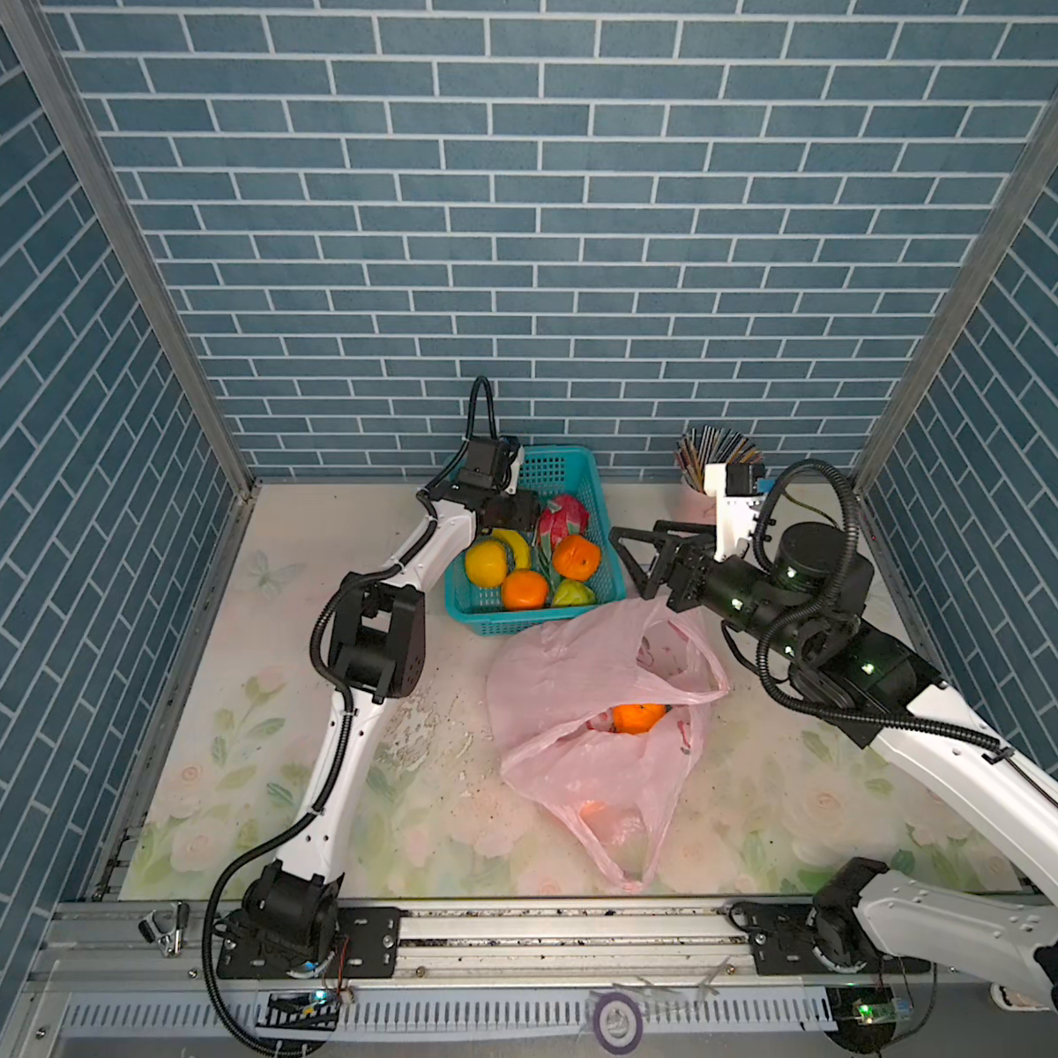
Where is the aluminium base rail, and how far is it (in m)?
(619, 960), 0.747 m
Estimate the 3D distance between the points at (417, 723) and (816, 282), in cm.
87.4
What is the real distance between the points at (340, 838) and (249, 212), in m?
0.81
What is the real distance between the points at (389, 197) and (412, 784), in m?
0.79
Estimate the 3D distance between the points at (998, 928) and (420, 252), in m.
0.99
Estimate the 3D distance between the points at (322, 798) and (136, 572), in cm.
49.2
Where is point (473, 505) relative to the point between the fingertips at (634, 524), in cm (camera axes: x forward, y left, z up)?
17.1, 18.2, 2.8
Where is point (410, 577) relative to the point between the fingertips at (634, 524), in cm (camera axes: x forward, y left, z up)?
4.7, 24.2, -5.8
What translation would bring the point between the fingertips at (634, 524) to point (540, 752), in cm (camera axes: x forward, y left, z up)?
9.5, 9.5, -26.9
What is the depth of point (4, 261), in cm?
70.0
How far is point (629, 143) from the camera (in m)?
0.82
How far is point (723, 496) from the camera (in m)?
0.59
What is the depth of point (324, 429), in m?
1.18
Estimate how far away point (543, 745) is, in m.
0.78
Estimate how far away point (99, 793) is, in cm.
86.1
